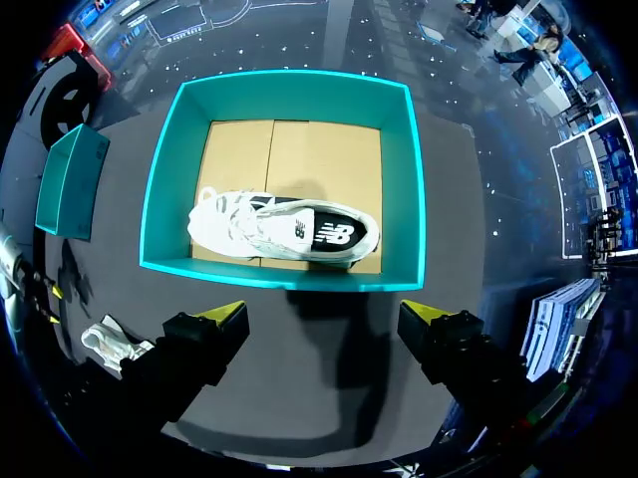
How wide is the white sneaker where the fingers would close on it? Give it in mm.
79 mm

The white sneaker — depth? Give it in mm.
263 mm

